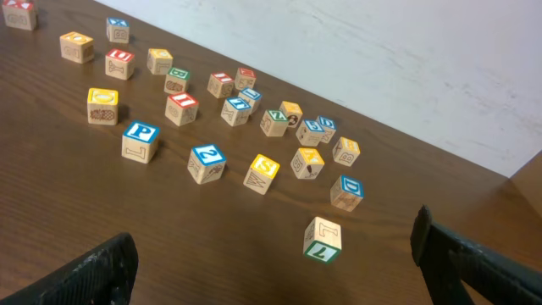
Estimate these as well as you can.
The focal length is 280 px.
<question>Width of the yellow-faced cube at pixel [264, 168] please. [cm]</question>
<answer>Something like 2.8 centimetres.</answer>
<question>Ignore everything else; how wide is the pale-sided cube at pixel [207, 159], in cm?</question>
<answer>Around 4.5 centimetres, I'd say.</answer>
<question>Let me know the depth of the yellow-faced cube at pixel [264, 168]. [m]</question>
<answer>0.319 metres, roughly.</answer>
